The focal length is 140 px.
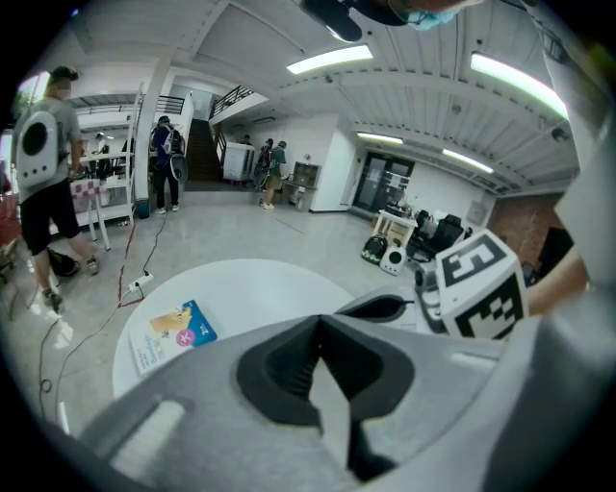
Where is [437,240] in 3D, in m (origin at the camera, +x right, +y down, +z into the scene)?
(2.391, -0.066, 2.283)

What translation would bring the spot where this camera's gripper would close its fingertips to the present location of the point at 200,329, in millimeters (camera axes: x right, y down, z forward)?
(-182, 79, 64)

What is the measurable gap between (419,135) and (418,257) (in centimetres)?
286.3

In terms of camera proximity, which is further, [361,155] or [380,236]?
[361,155]

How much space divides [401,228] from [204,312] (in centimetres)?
439.0

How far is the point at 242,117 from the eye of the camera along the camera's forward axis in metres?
3.54

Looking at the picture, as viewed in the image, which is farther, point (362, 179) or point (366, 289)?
point (362, 179)

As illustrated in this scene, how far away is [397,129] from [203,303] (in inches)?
175.00

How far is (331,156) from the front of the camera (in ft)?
10.93

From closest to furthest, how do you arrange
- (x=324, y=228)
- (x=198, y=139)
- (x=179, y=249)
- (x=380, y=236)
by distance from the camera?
(x=179, y=249) < (x=380, y=236) < (x=324, y=228) < (x=198, y=139)

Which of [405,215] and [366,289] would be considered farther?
[405,215]

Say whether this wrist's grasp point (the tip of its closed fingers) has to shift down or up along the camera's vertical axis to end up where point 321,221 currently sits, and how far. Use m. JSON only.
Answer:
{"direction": "up", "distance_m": 0.588}

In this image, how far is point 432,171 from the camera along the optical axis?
12.163 ft

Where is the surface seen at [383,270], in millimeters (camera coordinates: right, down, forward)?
(1028, 383, 1966)

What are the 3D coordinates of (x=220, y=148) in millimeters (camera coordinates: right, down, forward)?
(-3368, -3536, 4257)

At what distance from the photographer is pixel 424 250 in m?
2.14

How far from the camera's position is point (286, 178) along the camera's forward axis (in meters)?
3.85

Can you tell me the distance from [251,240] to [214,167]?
4024 mm

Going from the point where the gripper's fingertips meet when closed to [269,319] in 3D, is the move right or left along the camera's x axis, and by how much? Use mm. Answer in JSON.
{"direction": "left", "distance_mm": 96}

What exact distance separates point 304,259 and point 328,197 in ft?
9.45

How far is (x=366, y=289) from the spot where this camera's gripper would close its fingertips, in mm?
1563

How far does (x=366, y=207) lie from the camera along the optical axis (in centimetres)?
531.7

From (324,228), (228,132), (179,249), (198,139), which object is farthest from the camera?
(228,132)

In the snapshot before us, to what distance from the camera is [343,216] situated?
4.46m

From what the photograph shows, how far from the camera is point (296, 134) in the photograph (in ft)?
11.23

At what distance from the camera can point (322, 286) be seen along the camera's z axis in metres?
0.40

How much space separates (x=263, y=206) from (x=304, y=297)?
10.776ft
